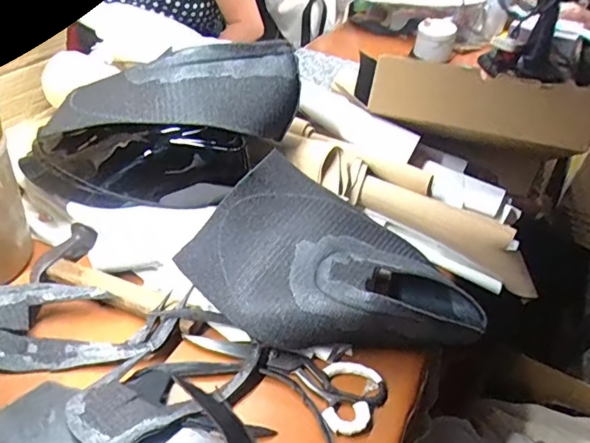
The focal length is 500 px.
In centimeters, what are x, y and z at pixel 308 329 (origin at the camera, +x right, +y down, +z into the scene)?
(1.2, 9.5, 43.9)

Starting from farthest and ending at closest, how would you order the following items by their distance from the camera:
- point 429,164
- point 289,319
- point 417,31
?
point 417,31, point 429,164, point 289,319

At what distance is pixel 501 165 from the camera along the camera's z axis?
0.763m

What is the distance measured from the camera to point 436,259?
1.976ft

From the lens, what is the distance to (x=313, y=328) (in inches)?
17.24

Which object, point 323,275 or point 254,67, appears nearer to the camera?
point 323,275

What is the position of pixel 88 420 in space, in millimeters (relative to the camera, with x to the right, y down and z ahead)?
(-157, 152, 382)

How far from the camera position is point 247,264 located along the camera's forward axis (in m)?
0.472

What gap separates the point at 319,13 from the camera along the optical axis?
1.261 meters

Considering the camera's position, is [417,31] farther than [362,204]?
Yes

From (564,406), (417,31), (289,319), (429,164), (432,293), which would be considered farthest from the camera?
(417,31)

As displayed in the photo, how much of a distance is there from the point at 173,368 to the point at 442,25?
883 millimetres

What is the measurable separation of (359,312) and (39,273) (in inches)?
12.61

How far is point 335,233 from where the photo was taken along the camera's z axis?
49.8 cm

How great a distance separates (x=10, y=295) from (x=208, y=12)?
0.733m

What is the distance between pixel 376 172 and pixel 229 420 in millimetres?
376

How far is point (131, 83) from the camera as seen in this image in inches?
19.96

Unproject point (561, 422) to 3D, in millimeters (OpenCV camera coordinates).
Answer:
(430, 323, 808)

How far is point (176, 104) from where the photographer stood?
49.1 centimetres

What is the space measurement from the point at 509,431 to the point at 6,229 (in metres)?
0.764

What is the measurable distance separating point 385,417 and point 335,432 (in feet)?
0.154

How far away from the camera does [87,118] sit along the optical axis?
511 millimetres

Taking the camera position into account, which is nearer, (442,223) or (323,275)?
(323,275)
